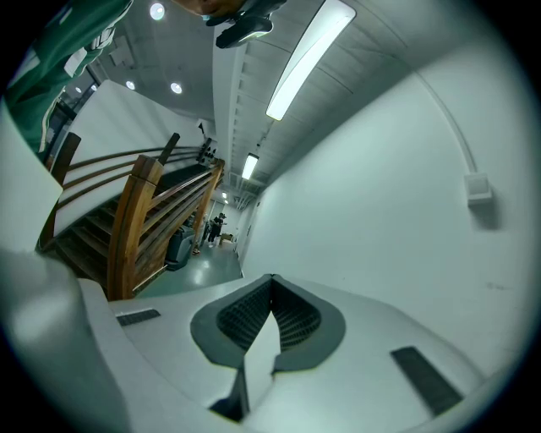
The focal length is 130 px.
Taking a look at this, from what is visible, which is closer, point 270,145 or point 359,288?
point 359,288

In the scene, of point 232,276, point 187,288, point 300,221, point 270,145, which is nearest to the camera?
point 300,221

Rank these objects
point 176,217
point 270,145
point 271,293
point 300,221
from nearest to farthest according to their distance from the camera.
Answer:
1. point 271,293
2. point 300,221
3. point 176,217
4. point 270,145

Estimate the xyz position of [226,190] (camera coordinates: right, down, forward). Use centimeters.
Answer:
(-134.1, -71.0, 367.6)

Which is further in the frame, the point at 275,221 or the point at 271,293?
the point at 275,221

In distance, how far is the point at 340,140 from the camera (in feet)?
2.906

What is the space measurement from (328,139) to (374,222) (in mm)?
974

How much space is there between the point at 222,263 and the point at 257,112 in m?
3.085

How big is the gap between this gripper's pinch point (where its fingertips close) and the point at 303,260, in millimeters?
850

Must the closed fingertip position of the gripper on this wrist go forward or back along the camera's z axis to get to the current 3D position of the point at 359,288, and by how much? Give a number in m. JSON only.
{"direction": "forward", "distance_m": 0.321}

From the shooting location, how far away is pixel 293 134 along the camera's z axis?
1676 millimetres

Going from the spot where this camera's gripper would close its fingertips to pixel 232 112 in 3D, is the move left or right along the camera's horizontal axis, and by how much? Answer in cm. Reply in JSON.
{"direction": "left", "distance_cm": 52.7}

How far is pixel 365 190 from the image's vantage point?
56.7 cm

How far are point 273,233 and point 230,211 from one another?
2547 mm

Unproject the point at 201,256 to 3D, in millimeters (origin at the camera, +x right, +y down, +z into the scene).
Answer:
(-1667, 1007, 2737)

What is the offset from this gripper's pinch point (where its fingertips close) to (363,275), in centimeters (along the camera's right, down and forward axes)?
(39.3, 20.2, 33.1)

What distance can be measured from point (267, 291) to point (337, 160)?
1.036 meters

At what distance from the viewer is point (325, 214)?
2.730 feet

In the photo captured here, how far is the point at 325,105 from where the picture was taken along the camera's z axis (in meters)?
1.083

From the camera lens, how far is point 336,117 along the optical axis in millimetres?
1019

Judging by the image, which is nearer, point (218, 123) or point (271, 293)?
point (271, 293)

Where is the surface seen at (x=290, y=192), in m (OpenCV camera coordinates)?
(0.237, -0.280, 1.597)

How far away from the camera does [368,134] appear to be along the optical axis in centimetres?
60.3

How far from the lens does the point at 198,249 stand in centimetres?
297.0

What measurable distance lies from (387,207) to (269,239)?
1462 mm

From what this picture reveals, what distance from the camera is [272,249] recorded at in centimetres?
151.5

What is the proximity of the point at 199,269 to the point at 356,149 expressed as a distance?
9.284 feet
